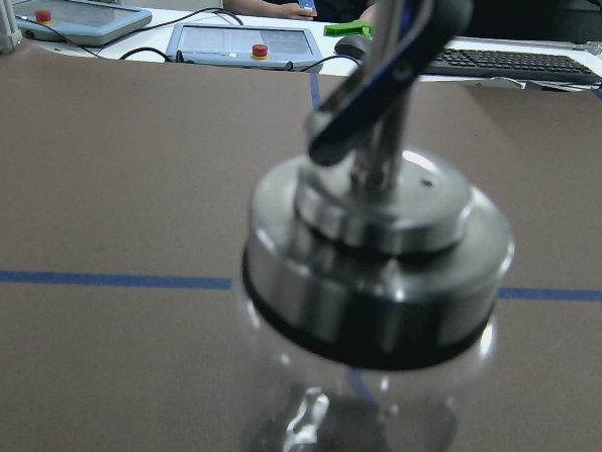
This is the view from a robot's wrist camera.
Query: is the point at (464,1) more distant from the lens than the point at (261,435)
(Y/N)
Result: N
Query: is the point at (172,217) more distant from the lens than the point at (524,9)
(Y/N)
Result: N
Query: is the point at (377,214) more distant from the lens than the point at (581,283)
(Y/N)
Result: N
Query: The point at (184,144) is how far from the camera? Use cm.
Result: 44.3 cm
